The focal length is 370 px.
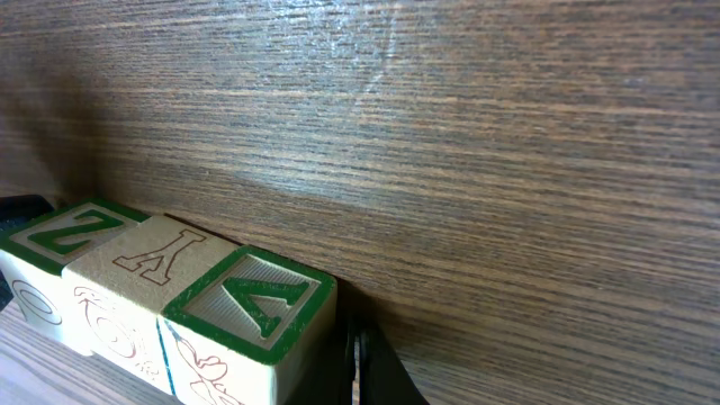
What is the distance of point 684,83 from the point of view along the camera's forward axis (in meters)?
0.05

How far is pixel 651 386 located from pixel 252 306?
0.08 meters

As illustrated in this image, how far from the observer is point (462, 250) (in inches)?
2.95

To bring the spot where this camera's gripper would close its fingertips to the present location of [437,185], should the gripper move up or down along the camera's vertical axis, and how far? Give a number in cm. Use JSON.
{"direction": "up", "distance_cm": 3.8}

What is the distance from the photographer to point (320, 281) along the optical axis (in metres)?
0.09

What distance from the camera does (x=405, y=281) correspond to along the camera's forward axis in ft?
0.28

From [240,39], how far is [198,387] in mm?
77

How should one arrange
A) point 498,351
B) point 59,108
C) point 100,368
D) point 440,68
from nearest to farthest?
point 440,68 → point 498,351 → point 59,108 → point 100,368

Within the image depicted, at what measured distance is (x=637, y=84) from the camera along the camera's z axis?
0.05 metres

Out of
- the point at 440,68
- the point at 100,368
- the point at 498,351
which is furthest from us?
the point at 100,368

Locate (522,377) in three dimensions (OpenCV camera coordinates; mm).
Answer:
(38, 40, 83)

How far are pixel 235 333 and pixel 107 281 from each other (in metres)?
0.04

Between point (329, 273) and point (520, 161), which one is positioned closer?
point (520, 161)

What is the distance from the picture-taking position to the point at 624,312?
0.221 feet

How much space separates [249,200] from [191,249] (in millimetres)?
21

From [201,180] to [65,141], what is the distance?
2.14 inches

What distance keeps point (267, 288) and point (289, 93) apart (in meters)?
0.04

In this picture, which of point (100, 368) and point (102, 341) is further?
point (100, 368)

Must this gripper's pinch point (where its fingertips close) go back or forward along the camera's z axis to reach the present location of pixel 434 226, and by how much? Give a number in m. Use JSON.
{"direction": "back", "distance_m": 0.020}

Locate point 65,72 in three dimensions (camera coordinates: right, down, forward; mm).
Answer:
(-80, -36, 99)

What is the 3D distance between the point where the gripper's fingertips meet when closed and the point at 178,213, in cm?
6.2

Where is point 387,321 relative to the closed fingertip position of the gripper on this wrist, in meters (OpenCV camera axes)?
(0.008, -0.005, -0.003)

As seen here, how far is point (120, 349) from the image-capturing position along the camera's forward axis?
3.53 inches

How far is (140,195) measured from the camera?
11.0 cm

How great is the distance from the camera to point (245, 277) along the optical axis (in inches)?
3.49

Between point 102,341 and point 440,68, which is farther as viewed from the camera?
point 102,341

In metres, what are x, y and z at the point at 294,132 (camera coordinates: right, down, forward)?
(-0.013, -0.015, 0.079)
